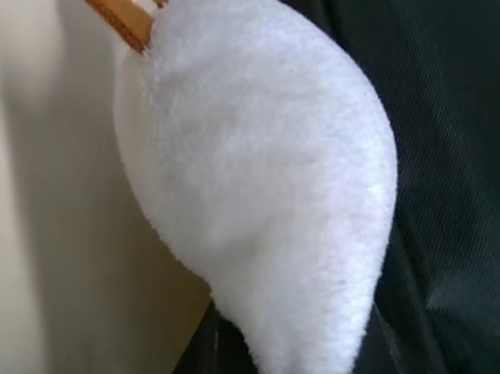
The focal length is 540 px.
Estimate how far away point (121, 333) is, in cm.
10.0
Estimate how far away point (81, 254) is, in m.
0.10
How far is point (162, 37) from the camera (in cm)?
7.3
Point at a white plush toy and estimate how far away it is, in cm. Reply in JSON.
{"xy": [255, 141], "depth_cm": 6.6}
